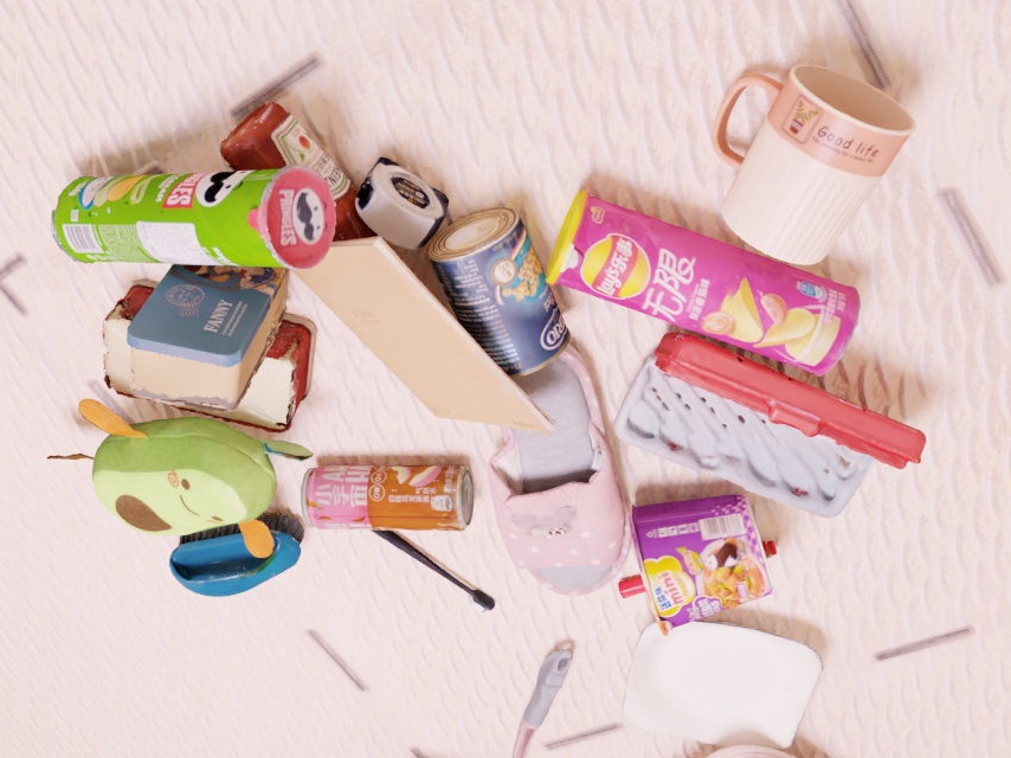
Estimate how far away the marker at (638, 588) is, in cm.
96.5
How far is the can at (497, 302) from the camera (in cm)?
81.9
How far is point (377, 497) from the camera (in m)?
0.939
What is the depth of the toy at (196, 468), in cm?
94.8
